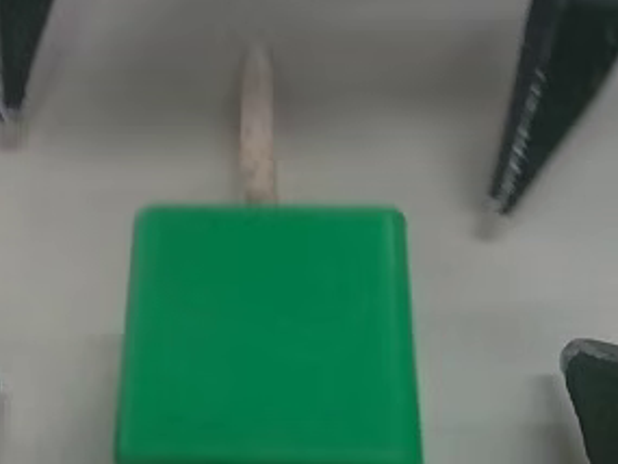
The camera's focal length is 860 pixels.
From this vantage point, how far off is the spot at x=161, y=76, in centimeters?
14.2 centimeters.
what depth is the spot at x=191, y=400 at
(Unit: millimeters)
Roughly 80 millimeters.
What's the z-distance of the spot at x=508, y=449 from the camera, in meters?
0.110 meters, roughly.
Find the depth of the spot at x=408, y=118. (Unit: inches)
The spot at x=408, y=118 sits about 5.5 inches away.
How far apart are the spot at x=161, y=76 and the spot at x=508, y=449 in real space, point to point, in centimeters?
8.0 centimeters
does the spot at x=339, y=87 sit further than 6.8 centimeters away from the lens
Yes
